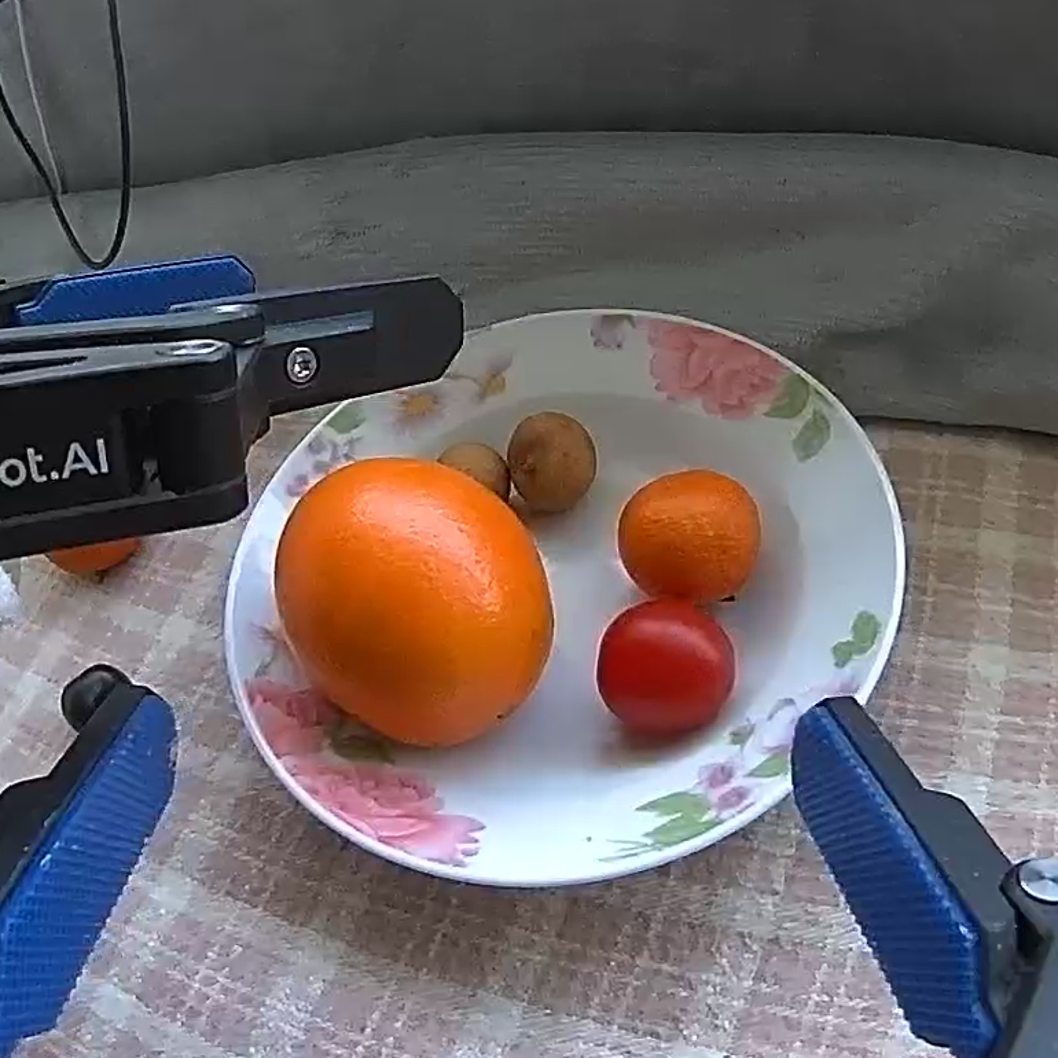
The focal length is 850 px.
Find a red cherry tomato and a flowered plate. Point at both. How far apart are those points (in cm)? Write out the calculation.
Red cherry tomato: at (667, 660), depth ≈ 18.5 cm
Flowered plate: at (544, 803), depth ≈ 18.2 cm
Gap in the image plane ≈ 4.3 cm
Depth gap = 18.5 − 18.2 = 0.3 cm
Total distance = √(gap in the image plane² + depth gap²) = √(4.3² + 0.3²) = 4.3 cm
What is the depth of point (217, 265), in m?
0.193
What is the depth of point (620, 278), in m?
0.277
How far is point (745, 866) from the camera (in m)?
0.178
